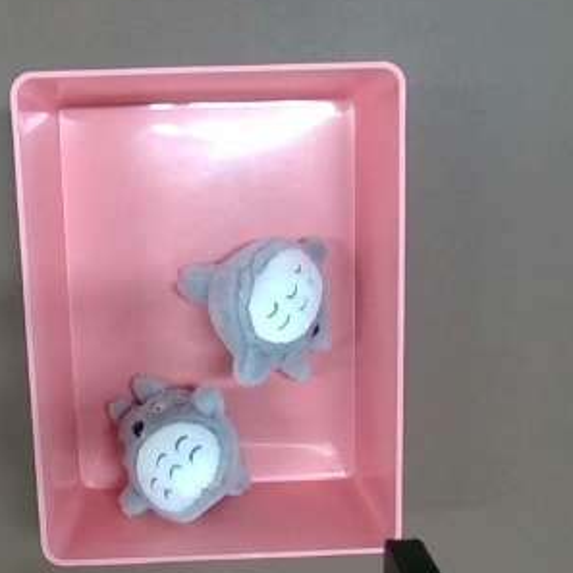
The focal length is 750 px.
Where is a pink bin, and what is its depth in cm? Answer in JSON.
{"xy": [151, 172], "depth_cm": 55.6}
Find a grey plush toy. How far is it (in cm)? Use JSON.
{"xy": [176, 433], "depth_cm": 52.0}
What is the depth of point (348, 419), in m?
0.588
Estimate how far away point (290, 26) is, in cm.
54.1
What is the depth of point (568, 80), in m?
0.550
